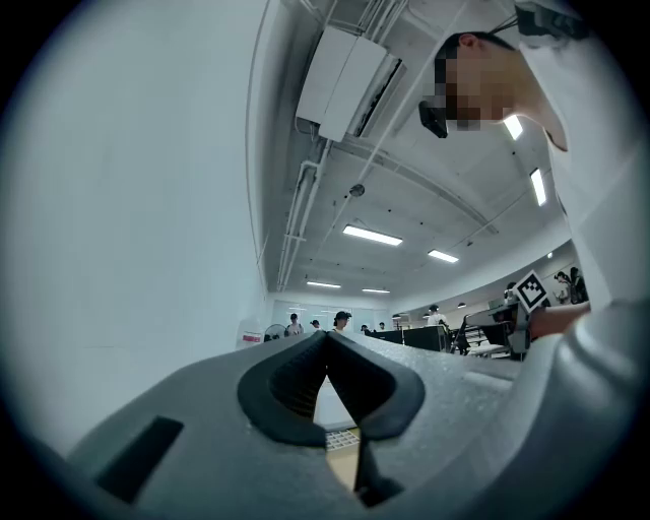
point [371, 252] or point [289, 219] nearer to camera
Point [289, 219]
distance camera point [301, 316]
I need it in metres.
5.08 m
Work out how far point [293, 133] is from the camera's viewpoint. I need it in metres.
1.71 m
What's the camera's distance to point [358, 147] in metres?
1.92 m
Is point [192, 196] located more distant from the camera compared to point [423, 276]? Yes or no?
No
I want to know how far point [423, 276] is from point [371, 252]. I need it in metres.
2.56 m
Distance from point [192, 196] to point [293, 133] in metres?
1.91 m
